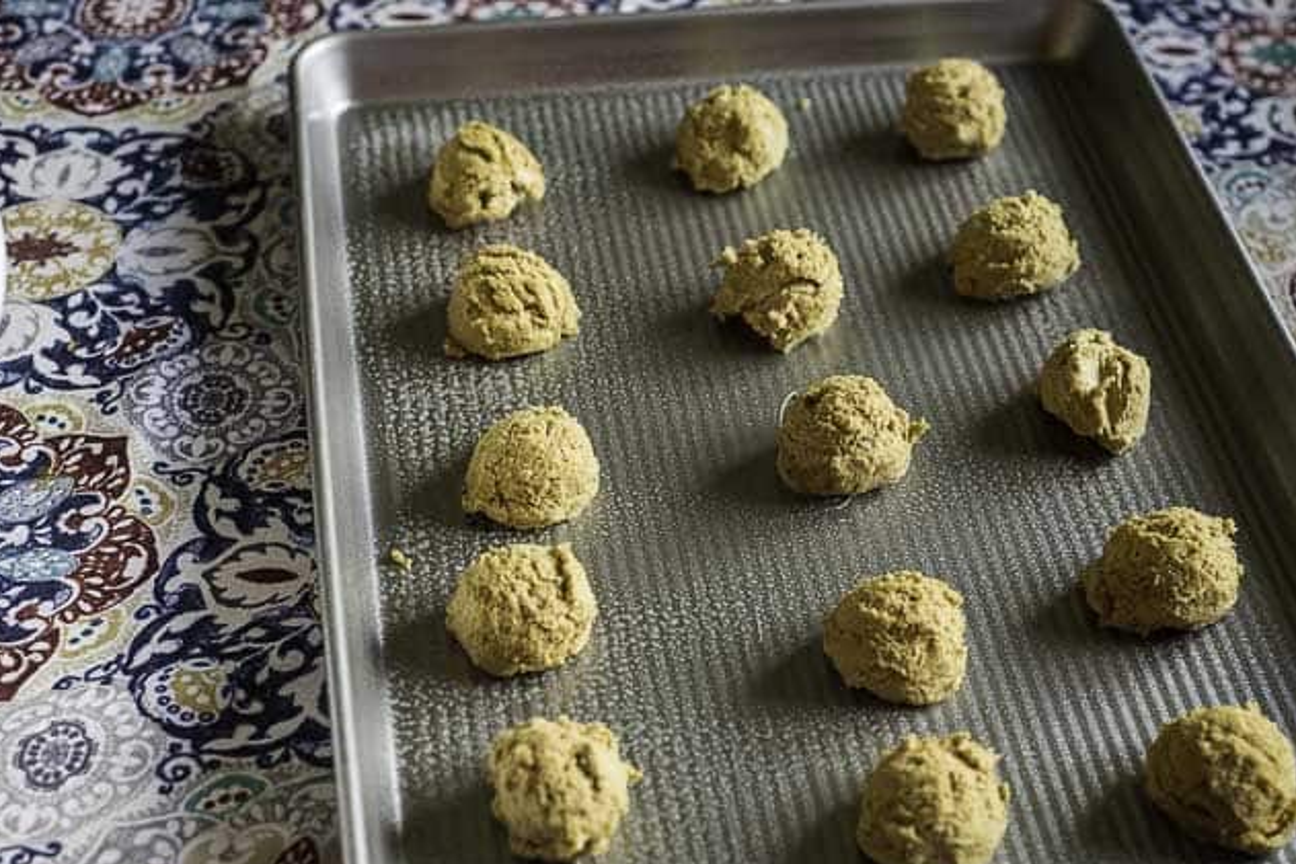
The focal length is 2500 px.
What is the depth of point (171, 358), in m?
0.761
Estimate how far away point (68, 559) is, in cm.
71.0
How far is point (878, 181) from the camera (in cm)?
81.9
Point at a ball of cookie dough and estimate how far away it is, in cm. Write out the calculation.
Pixel: (1165, 571)
Edges: (1087, 594), (1237, 553)
Size in pixels = sqrt((1237 - 1087)**2 + (594 - 553)**2) = 156 px
True size ~ 4.3 cm
Distance = focal length * true size / size in pixels = 2500 * 4.3 / 156 = 68.9 cm
